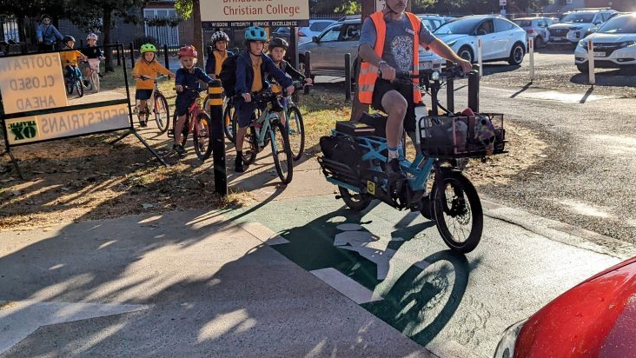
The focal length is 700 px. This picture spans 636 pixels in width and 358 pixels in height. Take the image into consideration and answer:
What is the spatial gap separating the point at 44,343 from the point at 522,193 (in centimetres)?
474

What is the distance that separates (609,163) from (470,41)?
13356 mm

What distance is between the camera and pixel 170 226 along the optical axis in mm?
6134

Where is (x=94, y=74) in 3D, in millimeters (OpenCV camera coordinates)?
(-5392, -2536, 17028)

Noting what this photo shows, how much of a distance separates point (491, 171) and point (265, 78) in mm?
2838

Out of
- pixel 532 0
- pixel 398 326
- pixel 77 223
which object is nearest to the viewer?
pixel 398 326

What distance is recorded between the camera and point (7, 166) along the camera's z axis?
8634 millimetres

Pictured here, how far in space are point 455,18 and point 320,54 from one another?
24.5ft

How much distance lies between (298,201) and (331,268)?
2020 millimetres

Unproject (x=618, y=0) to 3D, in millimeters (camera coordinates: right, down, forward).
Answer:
(31857, -18926, 72187)

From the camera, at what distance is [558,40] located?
3056cm

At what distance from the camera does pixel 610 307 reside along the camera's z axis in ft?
6.98

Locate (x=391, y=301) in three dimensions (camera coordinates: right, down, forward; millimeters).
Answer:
(468, 773, 4463)

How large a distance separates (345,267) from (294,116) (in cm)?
396

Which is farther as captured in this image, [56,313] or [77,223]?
[77,223]

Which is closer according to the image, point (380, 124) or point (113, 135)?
point (380, 124)

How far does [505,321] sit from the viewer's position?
412cm

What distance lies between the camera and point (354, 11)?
14589 mm

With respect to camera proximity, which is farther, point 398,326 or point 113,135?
point 113,135

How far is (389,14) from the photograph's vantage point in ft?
19.1

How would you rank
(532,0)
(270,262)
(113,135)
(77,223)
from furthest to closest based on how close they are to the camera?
(532,0) > (113,135) > (77,223) > (270,262)

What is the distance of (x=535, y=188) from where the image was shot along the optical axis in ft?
23.4

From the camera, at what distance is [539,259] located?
200 inches
